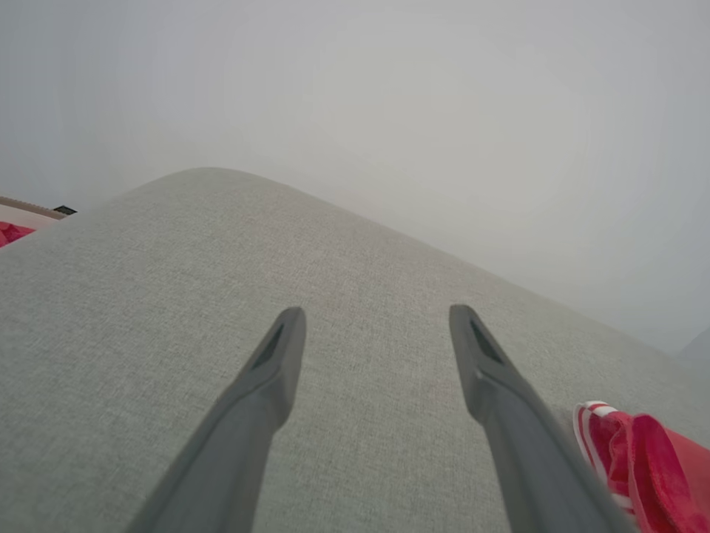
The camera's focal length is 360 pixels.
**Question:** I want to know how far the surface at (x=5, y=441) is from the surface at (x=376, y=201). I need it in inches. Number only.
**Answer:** 23

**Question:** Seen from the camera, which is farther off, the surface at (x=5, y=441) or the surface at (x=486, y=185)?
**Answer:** surface at (x=486, y=185)

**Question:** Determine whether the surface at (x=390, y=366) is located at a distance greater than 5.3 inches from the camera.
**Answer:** yes

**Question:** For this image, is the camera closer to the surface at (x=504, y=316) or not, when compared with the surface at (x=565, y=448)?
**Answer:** no

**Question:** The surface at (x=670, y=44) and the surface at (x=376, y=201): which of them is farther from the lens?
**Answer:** surface at (x=376, y=201)

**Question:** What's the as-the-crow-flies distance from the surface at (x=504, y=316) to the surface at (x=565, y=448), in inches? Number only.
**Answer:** 13

